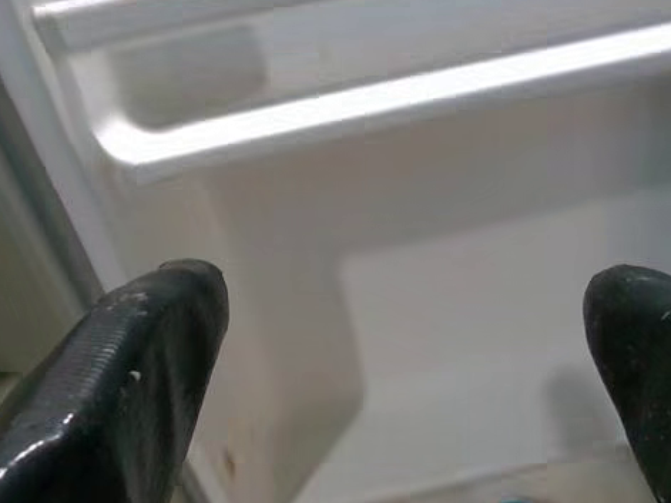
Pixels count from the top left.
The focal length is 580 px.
**what's the gap in depth from the spot at (x=71, y=100) to the spot at (x=294, y=315)
I need it in centimetres.**
13.2

**does the spot at (x=2, y=183) exceed 20 centimeters in distance from the camera**
Yes

**How much deeper does the spot at (x=358, y=393) sit in the image than the spot at (x=50, y=443)? I need it in centimetres.**
26.8

**Find the depth of the spot at (x=329, y=406). I need it in centimetres.**
31.9

**Please report the distance between the lens and the spot at (x=643, y=40). I need it in centimetres.**
18.3

**I'm wondering how far the spot at (x=643, y=40) is from the spot at (x=329, y=406). I need it in centimetres.**
23.1

